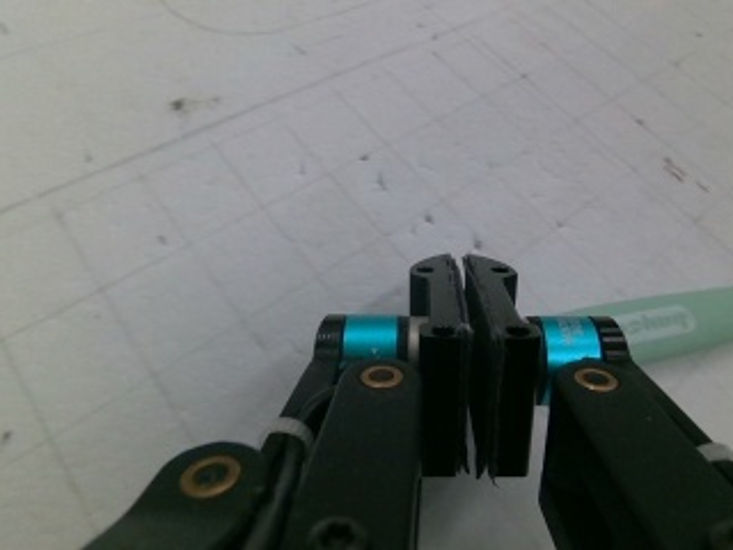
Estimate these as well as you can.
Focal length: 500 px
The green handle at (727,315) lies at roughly 5 inches from the camera.
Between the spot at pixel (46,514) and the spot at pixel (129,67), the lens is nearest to the spot at pixel (46,514).
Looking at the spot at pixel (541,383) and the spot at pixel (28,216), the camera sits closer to the spot at pixel (541,383).
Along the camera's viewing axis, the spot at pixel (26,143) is 5 inches out.
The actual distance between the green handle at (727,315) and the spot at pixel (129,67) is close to 7 inches.
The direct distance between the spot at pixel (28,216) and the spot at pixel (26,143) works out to 1 inch.
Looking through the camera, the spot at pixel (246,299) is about 4 inches away.
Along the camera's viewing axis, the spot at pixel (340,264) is 5 inches out.
